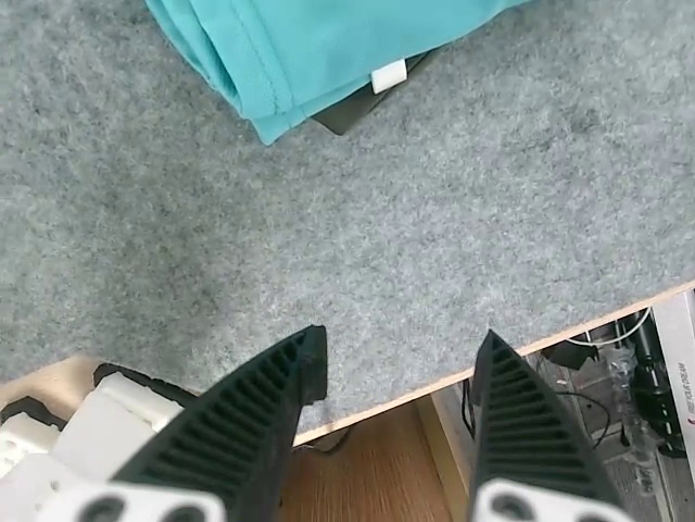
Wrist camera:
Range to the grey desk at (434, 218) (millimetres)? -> 236 mm.
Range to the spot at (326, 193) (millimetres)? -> 227 mm.
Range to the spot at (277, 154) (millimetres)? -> 219 mm.
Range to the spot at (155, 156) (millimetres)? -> 214 mm.
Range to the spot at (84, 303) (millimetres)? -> 231 mm.
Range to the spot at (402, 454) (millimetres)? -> 405 mm.
